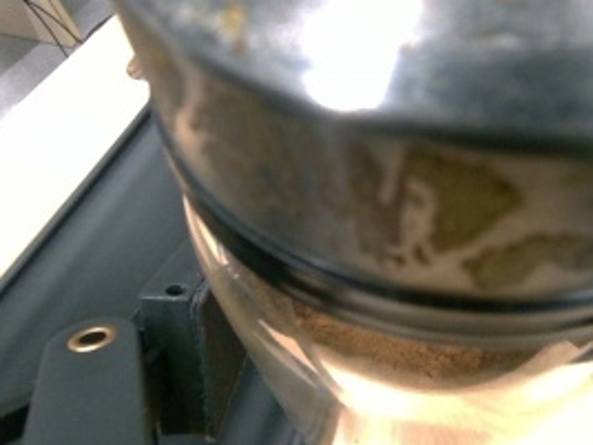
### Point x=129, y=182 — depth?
About 30.4 cm

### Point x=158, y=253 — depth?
About 27.2 cm

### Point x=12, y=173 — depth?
About 31.9 cm

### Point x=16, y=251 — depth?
About 28.3 cm

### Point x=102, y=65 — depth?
About 36.9 cm

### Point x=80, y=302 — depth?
About 26.5 cm

